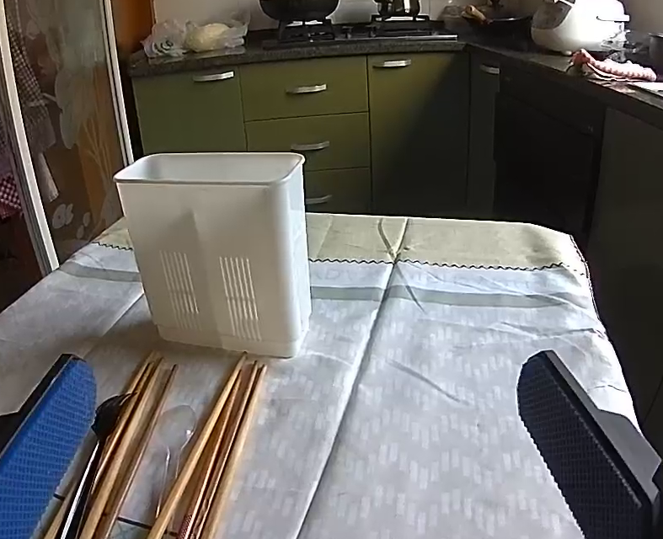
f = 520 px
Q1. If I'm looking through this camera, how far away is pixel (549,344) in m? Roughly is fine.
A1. roughly 0.42 metres

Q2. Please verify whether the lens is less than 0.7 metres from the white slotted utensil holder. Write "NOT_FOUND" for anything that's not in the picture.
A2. yes

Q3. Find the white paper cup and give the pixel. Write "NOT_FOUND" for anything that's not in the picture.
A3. NOT_FOUND

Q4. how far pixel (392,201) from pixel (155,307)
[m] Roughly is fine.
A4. roughly 1.73 metres

